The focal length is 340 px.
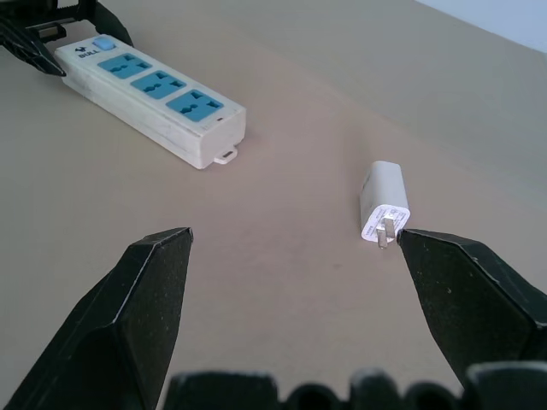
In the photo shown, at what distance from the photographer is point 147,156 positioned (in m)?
0.262

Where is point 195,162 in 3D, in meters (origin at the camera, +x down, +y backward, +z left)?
(-0.032, -0.255, 0.055)

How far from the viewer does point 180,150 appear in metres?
0.256

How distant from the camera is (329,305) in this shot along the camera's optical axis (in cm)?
20.2

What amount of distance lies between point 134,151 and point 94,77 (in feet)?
0.224

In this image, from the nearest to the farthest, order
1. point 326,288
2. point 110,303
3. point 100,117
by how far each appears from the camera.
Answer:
1. point 110,303
2. point 326,288
3. point 100,117

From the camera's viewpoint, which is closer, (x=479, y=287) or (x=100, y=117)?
(x=479, y=287)

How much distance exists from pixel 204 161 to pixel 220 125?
30mm

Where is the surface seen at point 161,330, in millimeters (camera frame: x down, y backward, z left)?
(28, -75, 24)

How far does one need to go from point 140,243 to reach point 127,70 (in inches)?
9.53

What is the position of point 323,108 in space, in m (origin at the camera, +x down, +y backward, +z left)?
(-0.099, -0.345, -0.056)

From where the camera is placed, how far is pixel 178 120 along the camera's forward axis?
0.239 meters

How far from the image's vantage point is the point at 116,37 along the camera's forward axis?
32.2cm

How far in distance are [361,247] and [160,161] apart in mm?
163

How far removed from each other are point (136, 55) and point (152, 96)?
0.063 m

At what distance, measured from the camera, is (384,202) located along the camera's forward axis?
0.219 m

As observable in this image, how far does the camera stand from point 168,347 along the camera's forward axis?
78mm

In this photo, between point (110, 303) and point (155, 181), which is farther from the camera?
point (155, 181)

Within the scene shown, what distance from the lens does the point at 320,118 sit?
33.4cm

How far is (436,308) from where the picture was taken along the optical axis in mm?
82

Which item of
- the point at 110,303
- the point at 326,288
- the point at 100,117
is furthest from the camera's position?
the point at 100,117

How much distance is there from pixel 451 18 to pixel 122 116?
1.816 feet

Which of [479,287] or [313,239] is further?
[313,239]
